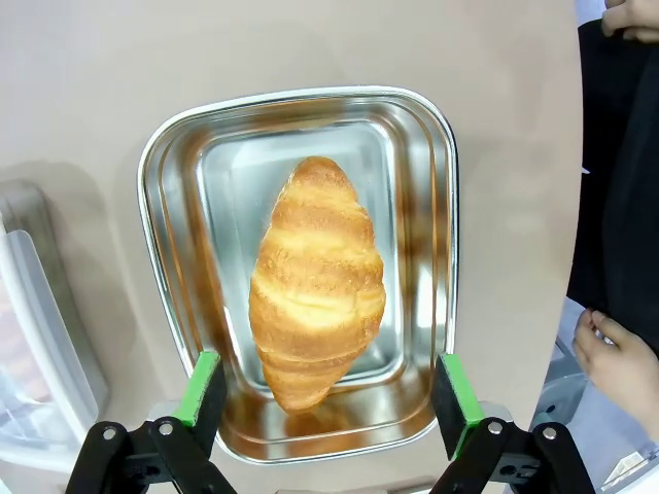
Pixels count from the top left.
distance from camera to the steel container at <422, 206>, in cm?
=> Roughly 17.2 cm.
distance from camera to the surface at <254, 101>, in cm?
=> Roughly 12.5 cm.
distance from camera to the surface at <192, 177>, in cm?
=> Roughly 17.0 cm.
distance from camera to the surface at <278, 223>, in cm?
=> Roughly 16.3 cm.
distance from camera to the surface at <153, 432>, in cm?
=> Roughly 8.4 cm.
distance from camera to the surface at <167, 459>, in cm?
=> Roughly 7.6 cm.
